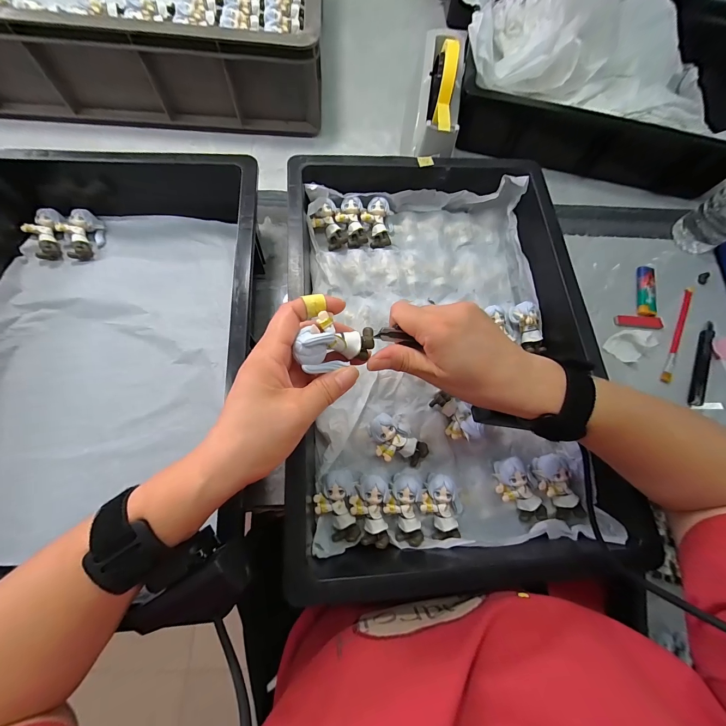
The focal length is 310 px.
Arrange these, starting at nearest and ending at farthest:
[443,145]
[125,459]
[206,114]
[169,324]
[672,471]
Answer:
[672,471] < [125,459] < [169,324] < [443,145] < [206,114]

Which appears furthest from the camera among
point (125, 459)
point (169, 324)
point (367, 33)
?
point (367, 33)

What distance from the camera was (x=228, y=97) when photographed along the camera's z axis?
17.16 inches

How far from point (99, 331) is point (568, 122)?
0.680 meters

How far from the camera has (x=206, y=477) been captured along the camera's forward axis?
17.3cm

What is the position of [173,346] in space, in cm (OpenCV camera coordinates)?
(-21.6, -1.9, 35.6)

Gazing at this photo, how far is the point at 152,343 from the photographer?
356 mm

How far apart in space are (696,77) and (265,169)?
0.740 meters

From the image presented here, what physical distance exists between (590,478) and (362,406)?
234 millimetres

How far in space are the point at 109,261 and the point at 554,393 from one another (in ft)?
1.654

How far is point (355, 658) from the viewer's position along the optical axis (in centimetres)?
21.0

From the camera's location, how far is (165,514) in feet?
0.553

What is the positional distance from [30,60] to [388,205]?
0.487 m

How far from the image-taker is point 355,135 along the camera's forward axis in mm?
503

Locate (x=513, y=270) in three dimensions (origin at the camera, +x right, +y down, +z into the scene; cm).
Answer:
(19.7, -12.2, 40.9)

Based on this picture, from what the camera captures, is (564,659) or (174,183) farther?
(174,183)

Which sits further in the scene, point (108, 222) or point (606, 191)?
point (606, 191)

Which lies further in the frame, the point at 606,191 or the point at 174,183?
the point at 606,191

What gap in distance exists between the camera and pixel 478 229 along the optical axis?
0.431m

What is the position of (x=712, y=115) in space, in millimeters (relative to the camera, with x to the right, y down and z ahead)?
(545, -387, 488)

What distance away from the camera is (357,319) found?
1.199 ft

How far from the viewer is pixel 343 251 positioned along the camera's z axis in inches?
15.79

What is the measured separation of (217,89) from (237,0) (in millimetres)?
174
